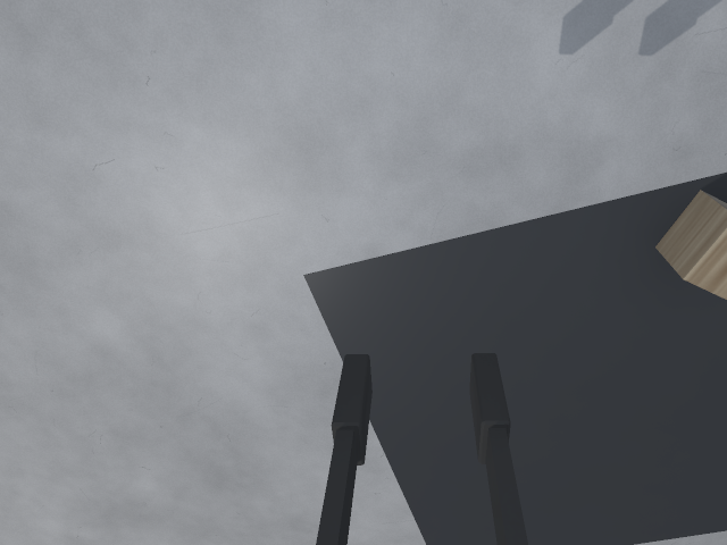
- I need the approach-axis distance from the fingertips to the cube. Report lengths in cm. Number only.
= 9.4
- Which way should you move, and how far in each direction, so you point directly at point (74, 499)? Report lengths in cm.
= left by 24.3; down by 23.2
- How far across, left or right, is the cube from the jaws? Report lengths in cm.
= right by 12.9
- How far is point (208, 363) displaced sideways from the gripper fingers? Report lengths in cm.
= left by 12.3
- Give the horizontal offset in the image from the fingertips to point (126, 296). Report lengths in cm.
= left by 15.7
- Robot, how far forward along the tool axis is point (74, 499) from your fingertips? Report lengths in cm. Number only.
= 13.2
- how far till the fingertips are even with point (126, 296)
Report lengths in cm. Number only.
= 13.3
